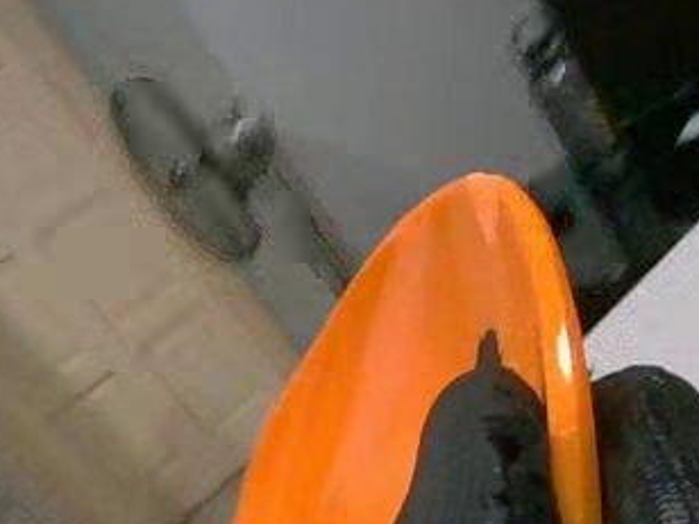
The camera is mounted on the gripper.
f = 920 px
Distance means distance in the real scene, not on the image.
(1) How far do you reckon pixel 568,359 is from pixel 548,436? A rough figure will do.
Solution: 9 mm
(2) How far do you reckon pixel 436,305 is from pixel 491,355? A rough figure will do.
Solution: 59 mm
(3) How far do you reckon pixel 400,257 is from pixel 543,345? A rough figure will do.
Solution: 110 mm
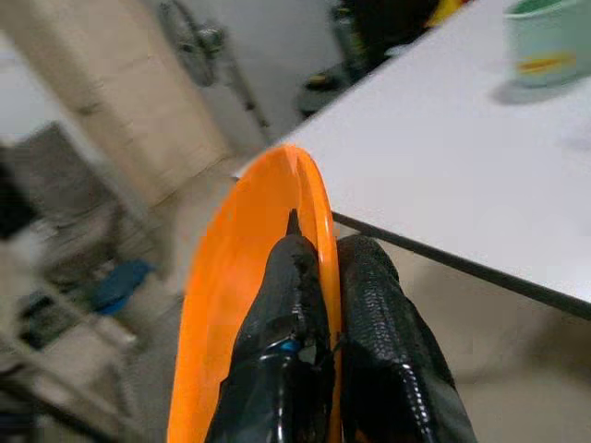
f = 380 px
(4) How far do you reckon pixel 464,229 is from pixel 340,335? A rough figure will do.
Solution: 273 mm
(5) How far do you reckon pixel 431,336 is from pixel 535,102? A rough figure will do.
Solution: 425 mm
(6) How far do you reckon pixel 331,415 is from pixel 180,390? A rough figure will do.
Solution: 180 mm
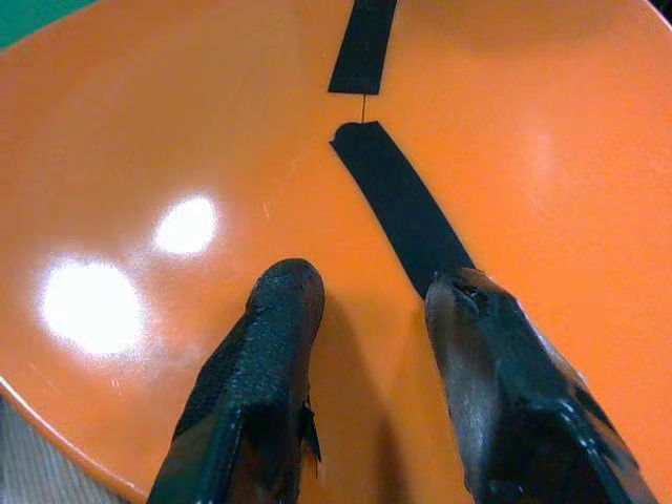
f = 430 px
(7) How far do you reckon pixel 331,265 is from pixel 575,272? A rough figure will do.
Solution: 66 mm
(8) How far do you reckon pixel 334,357 is from pixel 422,444? A rough figure will do.
Solution: 27 mm
(9) How far do you reckon pixel 377,391 is from pixel 175,368? A rough figure will do.
Solution: 47 mm
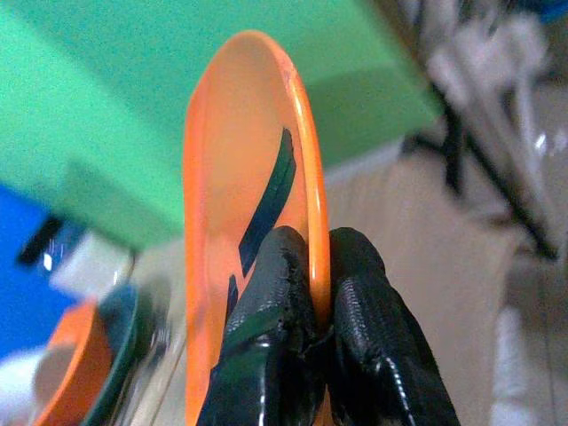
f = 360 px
(10) How far do you reckon pixel 309,242 is from pixel 264,298? A rough figure will do.
Solution: 15 mm
(11) How far do you reckon pixel 118,359 is from pixel 285,258? A rough figure will do.
Solution: 396 mm
(12) How far do you reckon pixel 315,401 is from pixel 84,85? A rough figure will do.
Solution: 375 mm
